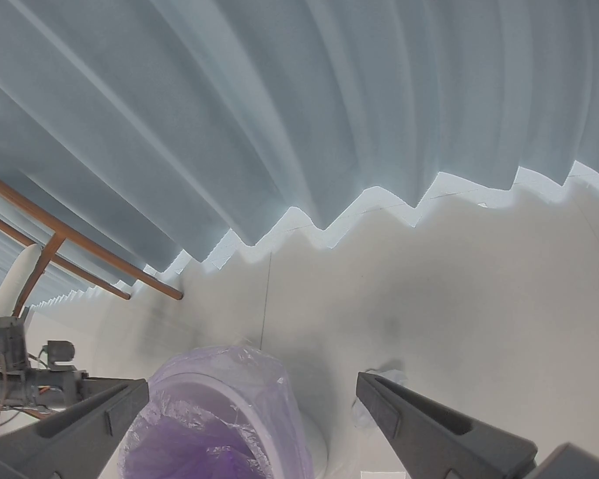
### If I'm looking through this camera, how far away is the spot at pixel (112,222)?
about 47.2 cm

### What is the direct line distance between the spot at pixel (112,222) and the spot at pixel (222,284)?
about 34.4 cm

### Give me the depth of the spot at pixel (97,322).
about 65.8 cm

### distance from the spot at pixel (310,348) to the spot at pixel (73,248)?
about 80.5 cm

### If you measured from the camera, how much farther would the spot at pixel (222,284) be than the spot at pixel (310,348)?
about 15.9 cm

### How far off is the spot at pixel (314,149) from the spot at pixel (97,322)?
about 100.6 cm

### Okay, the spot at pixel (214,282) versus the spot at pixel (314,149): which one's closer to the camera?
the spot at pixel (314,149)

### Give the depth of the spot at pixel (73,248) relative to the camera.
about 53.1 cm

